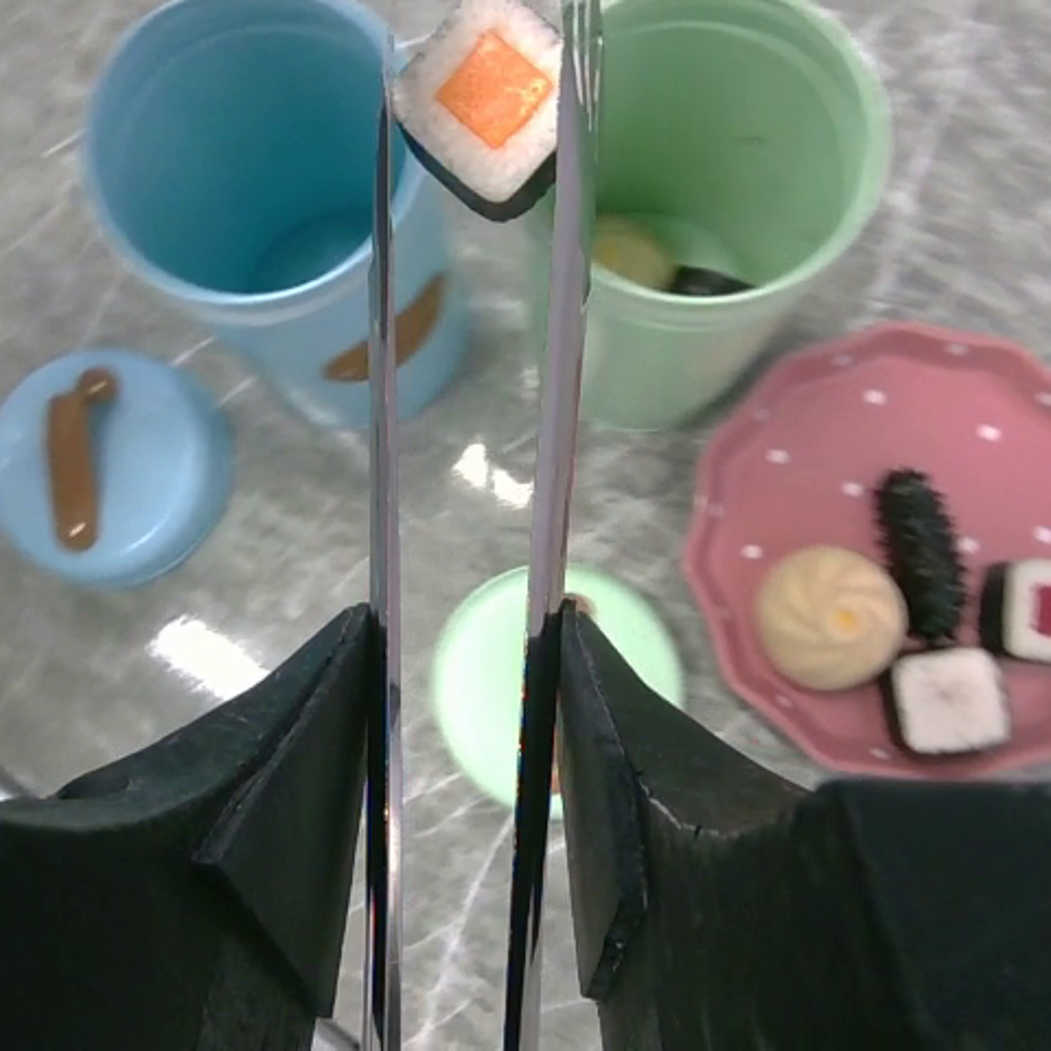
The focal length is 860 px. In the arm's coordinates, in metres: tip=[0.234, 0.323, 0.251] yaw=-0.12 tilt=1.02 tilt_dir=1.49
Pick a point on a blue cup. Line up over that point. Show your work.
Blue cup: pixel (237, 108)
Spot straight below the gripper: (520, 638)
Offset right in the picture ≈ -0.097 m
Offset up in the picture ≈ 0.188 m
Picture right, in the arm's axes = (cos(yaw), sin(yaw)) = (cos(-0.12), sin(-0.12)) = (0.993, -0.120)
Picture up, in the arm's axes = (-sin(yaw), cos(yaw)) = (0.120, 0.993)
Move = offset right * picture right + offset up * picture up = -0.097 * (0.993, -0.120) + 0.188 * (0.120, 0.993) = (-0.074, 0.198) m
New position = tip + move = (0.234, 0.323) + (-0.074, 0.198) = (0.160, 0.521) m
Length of the move = sqrt((-0.074)^2 + 0.198^2) = 0.211 m
Lined up to begin with (within 0.02 m)? 0.211 >= 0.02, so no
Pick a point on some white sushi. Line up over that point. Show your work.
White sushi: pixel (946, 695)
Spot straight below the gripper: (520, 638)
Offset right in the picture ≈ 0.171 m
Offset up in the picture ≈ -0.022 m
Picture right, in the arm's axes = (cos(yaw), sin(yaw)) = (cos(-0.12), sin(-0.12)) = (0.993, -0.120)
Picture up, in the arm's axes = (-sin(yaw), cos(yaw)) = (0.120, 0.993)
Move = offset right * picture right + offset up * picture up = 0.171 * (0.993, -0.120) + (-0.022) * (0.120, 0.993) = (0.167, -0.042) m
New position = tip + move = (0.234, 0.323) + (0.167, -0.042) = (0.401, 0.281) m
Length of the move = sqrt(0.167^2 + (-0.042)^2) = 0.172 m
Lined up to begin with (within 0.02 m)? 0.172 >= 0.02, so no
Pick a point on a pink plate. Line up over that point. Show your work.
Pink plate: pixel (1034, 476)
Spot straight below the gripper: (520, 638)
Offset right in the picture ≈ 0.224 m
Offset up in the picture ≈ 0.071 m
Picture right, in the arm's axes = (cos(yaw), sin(yaw)) = (cos(-0.12), sin(-0.12)) = (0.993, -0.120)
Picture up, in the arm's axes = (-sin(yaw), cos(yaw)) = (0.120, 0.993)
Move = offset right * picture right + offset up * picture up = 0.224 * (0.993, -0.120) + 0.071 * (0.120, 0.993) = (0.231, 0.044) m
New position = tip + move = (0.234, 0.323) + (0.231, 0.044) = (0.465, 0.367) m
Length of the move = sqrt(0.231^2 + 0.044^2) = 0.235 m
Lined up to begin with (within 0.02 m)? 0.235 >= 0.02, so no
